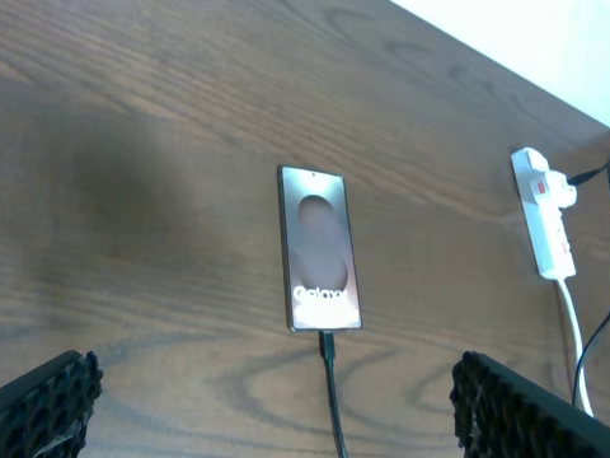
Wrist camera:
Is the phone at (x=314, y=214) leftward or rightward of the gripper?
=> The phone at (x=314, y=214)? right.
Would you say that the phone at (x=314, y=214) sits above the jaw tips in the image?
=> Yes.
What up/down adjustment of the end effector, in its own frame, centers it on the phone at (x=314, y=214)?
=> Move the gripper 0.094 m down.
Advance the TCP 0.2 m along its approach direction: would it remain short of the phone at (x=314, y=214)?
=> Yes
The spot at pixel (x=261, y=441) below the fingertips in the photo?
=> Yes.
